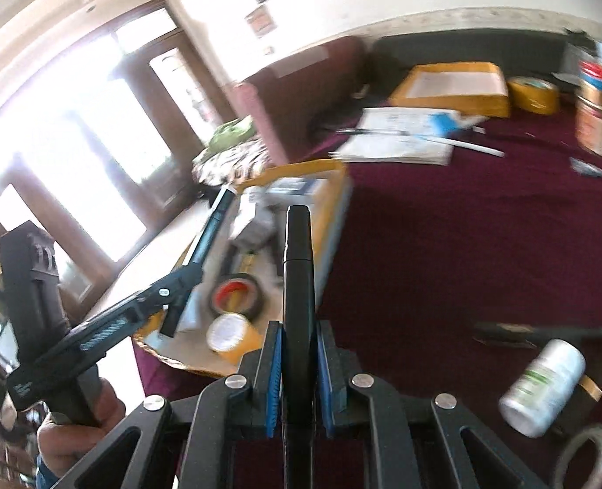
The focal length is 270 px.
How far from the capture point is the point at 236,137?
7.511 ft

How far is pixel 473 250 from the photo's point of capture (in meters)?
0.21

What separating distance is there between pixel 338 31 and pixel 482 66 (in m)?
1.55

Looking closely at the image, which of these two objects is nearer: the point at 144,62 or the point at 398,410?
the point at 398,410

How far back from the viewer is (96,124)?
6.726ft

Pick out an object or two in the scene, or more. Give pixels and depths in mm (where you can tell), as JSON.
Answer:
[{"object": "white bottle", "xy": [541, 388]}, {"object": "yellow tape roll", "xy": [532, 94]}, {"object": "black pen", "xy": [297, 269], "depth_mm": 128}, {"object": "tape ring", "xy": [585, 463]}]

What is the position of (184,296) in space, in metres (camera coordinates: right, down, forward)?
(-0.092, 0.041, 0.196)

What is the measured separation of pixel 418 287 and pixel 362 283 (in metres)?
0.05

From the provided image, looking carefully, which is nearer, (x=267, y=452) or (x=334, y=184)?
(x=267, y=452)

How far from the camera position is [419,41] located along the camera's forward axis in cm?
109.7

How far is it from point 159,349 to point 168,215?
9.798ft

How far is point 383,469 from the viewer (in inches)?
1.61

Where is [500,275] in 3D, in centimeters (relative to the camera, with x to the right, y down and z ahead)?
(17.0, 2.4, 18.3)

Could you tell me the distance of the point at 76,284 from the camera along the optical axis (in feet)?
7.41

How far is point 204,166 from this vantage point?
7.710ft

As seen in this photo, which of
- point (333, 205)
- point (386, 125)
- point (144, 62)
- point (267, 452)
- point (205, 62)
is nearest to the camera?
point (267, 452)

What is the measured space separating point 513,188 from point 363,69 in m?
1.68

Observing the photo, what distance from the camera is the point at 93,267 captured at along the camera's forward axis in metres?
2.38
